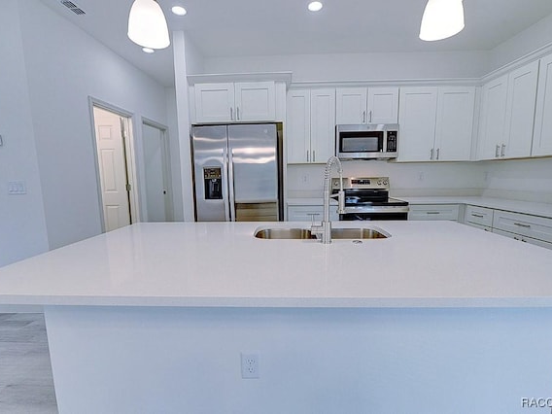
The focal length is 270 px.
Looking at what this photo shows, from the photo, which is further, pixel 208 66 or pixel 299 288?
pixel 208 66

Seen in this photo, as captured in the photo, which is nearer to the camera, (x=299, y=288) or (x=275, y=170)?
(x=299, y=288)

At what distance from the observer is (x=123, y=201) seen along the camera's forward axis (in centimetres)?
405

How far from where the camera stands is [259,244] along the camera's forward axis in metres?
1.39

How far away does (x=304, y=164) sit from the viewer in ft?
12.4

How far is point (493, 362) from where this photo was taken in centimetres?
101

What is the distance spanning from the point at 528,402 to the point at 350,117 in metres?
3.05

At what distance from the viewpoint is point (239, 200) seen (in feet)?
9.80

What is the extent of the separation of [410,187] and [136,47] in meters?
4.01

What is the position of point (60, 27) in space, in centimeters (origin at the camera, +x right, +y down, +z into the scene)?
(-211, -176, 267)

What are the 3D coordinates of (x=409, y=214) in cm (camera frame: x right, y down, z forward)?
(162, 9, 323)

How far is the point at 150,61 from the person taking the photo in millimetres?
3781

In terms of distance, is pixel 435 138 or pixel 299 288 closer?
pixel 299 288

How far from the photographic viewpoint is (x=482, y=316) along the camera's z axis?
98 centimetres

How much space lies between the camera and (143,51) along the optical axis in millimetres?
3454

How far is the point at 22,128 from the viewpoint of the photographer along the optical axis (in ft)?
7.62

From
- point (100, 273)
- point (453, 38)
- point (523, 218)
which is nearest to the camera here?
point (100, 273)

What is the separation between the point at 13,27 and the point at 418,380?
365 centimetres

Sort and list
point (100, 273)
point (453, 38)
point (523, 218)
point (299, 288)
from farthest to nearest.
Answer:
point (453, 38), point (523, 218), point (100, 273), point (299, 288)

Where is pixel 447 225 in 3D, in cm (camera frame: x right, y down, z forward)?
(111, 12, 172)

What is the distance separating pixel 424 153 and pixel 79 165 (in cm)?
404

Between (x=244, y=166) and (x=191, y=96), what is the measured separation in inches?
39.6

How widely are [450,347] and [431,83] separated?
335 centimetres
